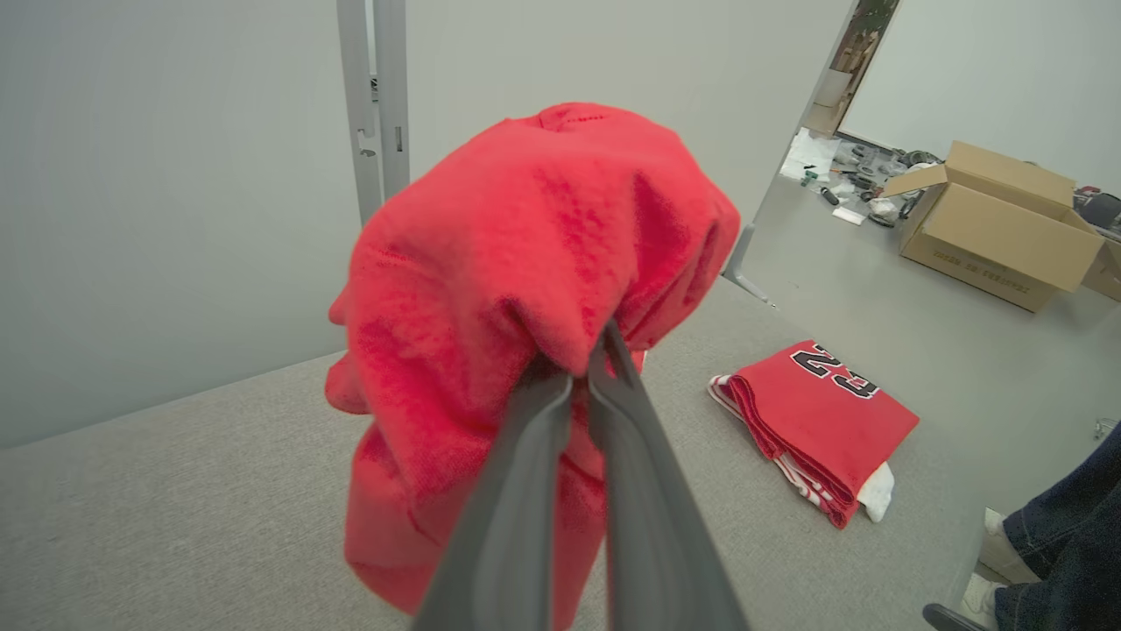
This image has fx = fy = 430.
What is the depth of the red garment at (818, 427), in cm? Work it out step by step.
Physical size ≈ 15.1 cm
Opposite edges: (742, 370), (875, 470)
Apparent size = sqrt((875 - 742)^2 + (470 - 370)^2) = 166 px
Distance = focal length * physical size / apparent size = 430 * 15.1 / 166 = 39.1 cm
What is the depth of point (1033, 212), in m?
1.59
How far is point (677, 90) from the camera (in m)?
0.85
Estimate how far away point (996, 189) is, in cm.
167.3
